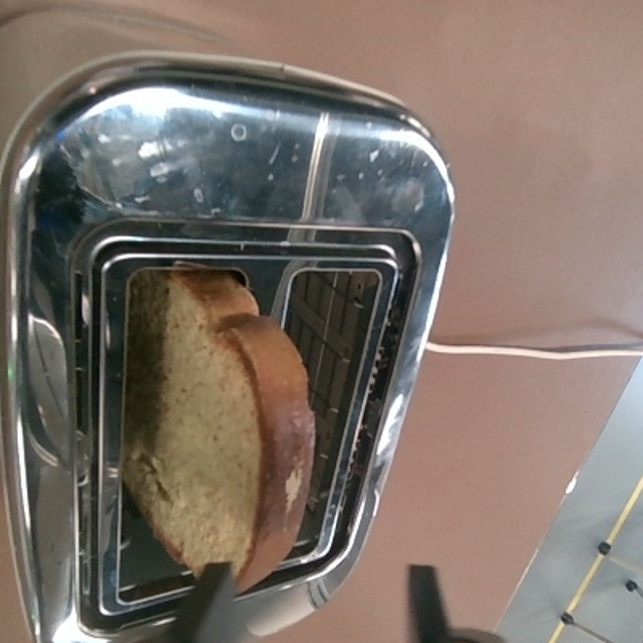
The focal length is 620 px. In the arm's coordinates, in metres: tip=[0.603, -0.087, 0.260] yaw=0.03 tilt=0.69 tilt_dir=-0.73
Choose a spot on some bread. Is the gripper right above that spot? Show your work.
Bread: pixel (212, 428)
Going straight down, the gripper lands at: (274, 524)
Error right in the image: about -0.006 m
Error up in the image: about 0.022 m
Image right, in the arm's axes = (cos(yaw), sin(yaw)) = (cos(0.03), sin(0.03)) = (1.000, 0.030)
Image up, in the arm's axes = (-sin(yaw), cos(yaw)) = (-0.030, 1.000)
Move = error right * image right + error up * image up = -0.006 * (1.000, 0.030) + 0.022 * (-0.030, 1.000) = (-0.007, 0.022) m
Target = tip + move = (0.603, -0.087) + (-0.007, 0.022) = (0.596, -0.065) m
Distance to move = sqrt((-0.007)^2 + 0.022^2) = 0.023 m
Lined up (within 0.02 m)? 0.023 >= 0.02, so no
